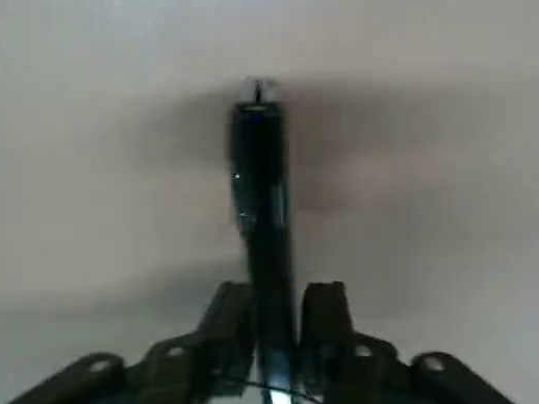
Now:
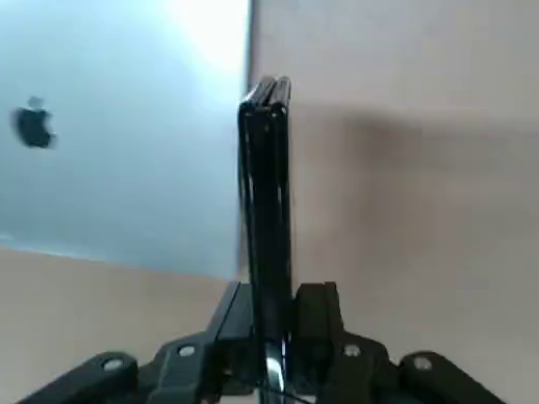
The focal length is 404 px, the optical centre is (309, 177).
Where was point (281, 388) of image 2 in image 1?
moved
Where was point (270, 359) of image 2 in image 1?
moved
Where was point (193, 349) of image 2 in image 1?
on the gripper
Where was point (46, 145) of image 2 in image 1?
out of view
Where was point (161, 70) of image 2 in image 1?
out of view
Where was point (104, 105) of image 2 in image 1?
out of view
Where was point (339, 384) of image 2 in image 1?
on the gripper
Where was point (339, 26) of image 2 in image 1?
out of view
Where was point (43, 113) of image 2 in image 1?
out of view
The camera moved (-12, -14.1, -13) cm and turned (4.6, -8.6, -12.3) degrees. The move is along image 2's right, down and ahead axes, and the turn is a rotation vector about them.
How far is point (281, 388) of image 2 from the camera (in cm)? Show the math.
Same point in image 1: it moved, so can't triangulate
Depth ≈ 11.6 cm
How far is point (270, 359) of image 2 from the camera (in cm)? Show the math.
Same point in image 1: it moved, so can't triangulate
Depth ≈ 11.2 cm
